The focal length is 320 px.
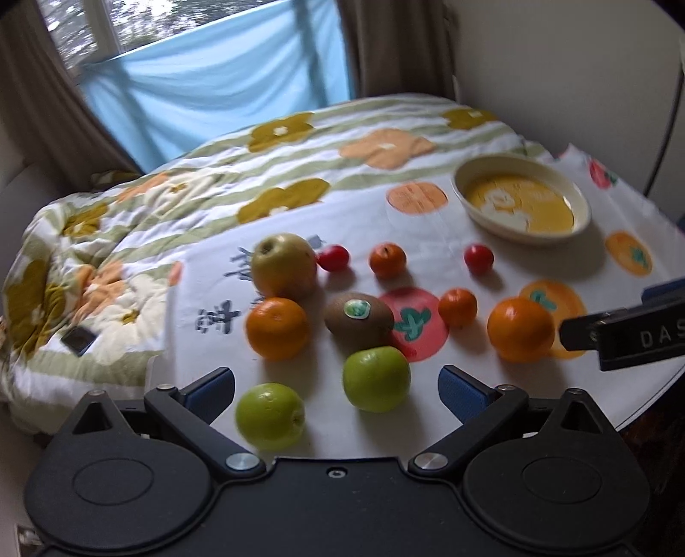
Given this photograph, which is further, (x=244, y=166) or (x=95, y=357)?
(x=244, y=166)

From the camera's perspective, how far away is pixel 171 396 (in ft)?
0.305

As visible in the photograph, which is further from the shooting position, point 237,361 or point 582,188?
point 582,188

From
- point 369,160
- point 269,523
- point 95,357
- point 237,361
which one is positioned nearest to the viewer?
point 269,523

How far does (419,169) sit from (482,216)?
21.68 inches

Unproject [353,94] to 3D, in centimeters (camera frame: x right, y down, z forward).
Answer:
(8.3, -104.6, 141.8)

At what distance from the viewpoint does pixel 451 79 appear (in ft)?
4.127

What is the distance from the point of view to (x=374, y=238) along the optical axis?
382 millimetres

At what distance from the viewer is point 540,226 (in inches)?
13.46

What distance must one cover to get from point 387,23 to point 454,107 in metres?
0.543

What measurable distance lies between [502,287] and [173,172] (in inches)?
47.41

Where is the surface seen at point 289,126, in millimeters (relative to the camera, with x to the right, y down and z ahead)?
(-190, -673, 1125)

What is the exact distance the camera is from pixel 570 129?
0.767 metres

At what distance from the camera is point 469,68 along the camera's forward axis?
1.113 m

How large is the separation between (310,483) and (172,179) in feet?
4.040

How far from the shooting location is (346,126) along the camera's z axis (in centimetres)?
104.7

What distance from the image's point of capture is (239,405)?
0.224 m

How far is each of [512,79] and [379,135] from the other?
64.7 centimetres

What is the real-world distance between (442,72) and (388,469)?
1.740 m

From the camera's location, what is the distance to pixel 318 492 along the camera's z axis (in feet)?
0.177

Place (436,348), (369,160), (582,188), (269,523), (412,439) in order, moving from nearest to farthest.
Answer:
(269,523) < (412,439) < (436,348) < (582,188) < (369,160)

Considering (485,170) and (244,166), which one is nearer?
(485,170)

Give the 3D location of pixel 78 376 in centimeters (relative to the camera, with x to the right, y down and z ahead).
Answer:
(-60.3, 18.4, 54.4)
